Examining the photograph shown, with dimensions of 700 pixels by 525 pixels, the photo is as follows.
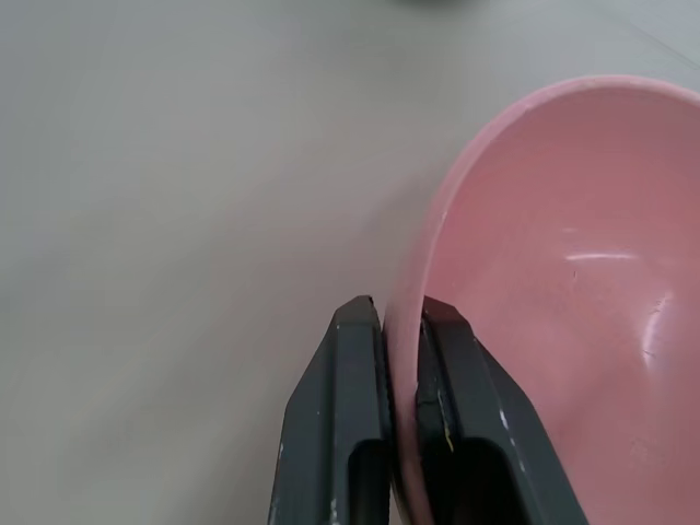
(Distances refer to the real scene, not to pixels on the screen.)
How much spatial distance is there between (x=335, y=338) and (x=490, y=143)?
0.043m

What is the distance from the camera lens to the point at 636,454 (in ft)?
0.408

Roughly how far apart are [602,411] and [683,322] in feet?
0.136

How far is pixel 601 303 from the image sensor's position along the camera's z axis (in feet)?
0.431

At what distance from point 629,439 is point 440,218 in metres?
0.105

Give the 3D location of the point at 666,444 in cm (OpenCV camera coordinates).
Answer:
(9.5, 5.4, 12.7)

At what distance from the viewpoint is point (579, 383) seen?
0.126m

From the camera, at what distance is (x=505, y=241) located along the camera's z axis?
120 millimetres

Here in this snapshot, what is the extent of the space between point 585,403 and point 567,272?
3.8 centimetres

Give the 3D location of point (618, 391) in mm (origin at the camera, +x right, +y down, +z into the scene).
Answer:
(82, 39, 128)

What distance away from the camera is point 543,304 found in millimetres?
127

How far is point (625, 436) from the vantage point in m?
0.126

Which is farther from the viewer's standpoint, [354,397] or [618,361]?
[618,361]

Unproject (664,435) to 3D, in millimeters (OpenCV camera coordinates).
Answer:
(95, 52, 127)

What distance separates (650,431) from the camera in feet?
0.417

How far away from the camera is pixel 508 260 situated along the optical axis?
4.81 inches

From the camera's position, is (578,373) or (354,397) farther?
(578,373)

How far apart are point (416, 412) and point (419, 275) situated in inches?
0.82

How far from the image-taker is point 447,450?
5.8 cm
